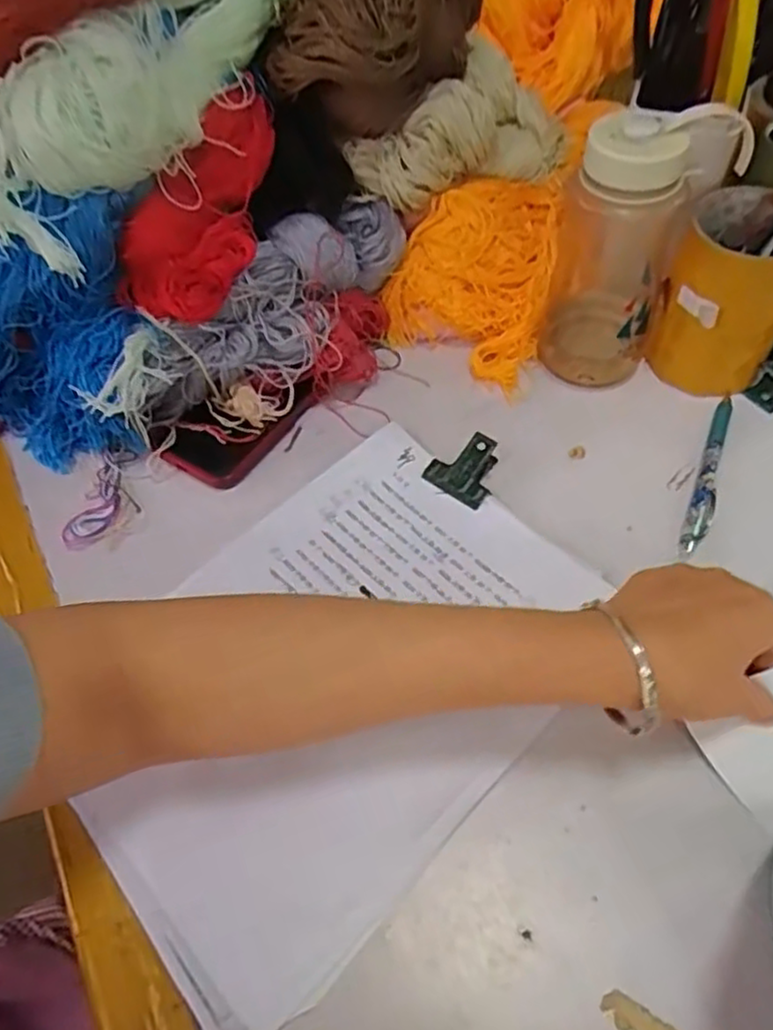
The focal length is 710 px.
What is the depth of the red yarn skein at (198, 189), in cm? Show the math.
Edge pixels: (269, 107), (138, 310)
Actual size ~ 16.8 cm
Size in the image = sqrt((269 - 138)**2 + (310 - 107)**2) = 242 px
Depth = focal length * actual size / size in the image = 710 * 16.8 / 242 = 49.3 cm
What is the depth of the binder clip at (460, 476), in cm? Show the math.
Edge pixels: (484, 435), (448, 495)
Actual size ~ 4.9 cm
Size in the image = sqrt((484 - 448)**2 + (495 - 435)**2) = 70 px
Depth = focal length * actual size / size in the image = 710 * 4.9 / 70 = 49.7 cm
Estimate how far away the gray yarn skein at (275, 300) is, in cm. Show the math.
Edge pixels: (149, 427), (384, 202)
Actual size ~ 24.4 cm
Size in the image = sqrt((384 - 149)**2 + (427 - 202)**2) = 325 px
Depth = focal length * actual size / size in the image = 710 * 24.4 / 325 = 53.3 cm
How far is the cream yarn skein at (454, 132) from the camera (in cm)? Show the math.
Edge pixels: (364, 192), (510, 63)
Actual size ~ 15.5 cm
Size in the image = sqrt((510 - 364)**2 + (192 - 63)**2) = 195 px
Depth = focal length * actual size / size in the image = 710 * 15.5 / 195 = 56.4 cm
